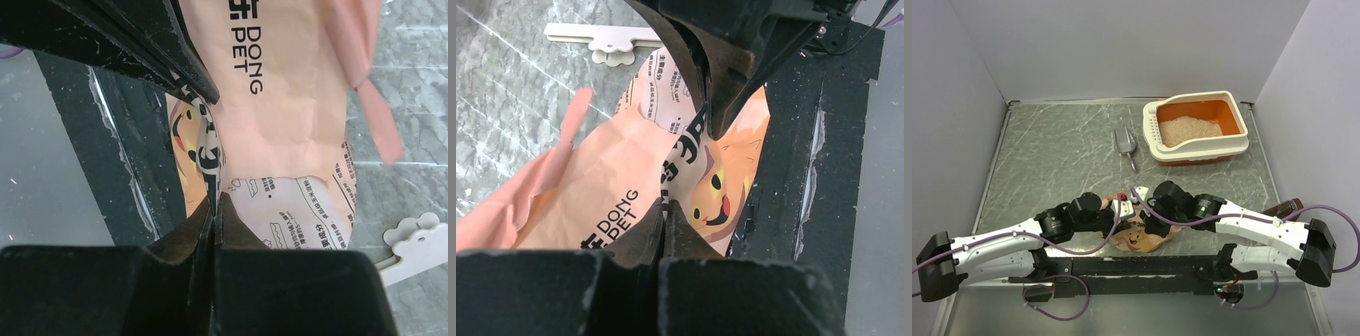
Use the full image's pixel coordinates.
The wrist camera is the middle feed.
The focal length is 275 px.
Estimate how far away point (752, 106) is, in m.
0.196
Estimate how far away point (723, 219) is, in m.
0.185
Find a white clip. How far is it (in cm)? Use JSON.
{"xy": [606, 38], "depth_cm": 28.9}
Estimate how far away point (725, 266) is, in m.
0.033
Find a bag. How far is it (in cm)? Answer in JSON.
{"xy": [606, 185], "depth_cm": 16.1}
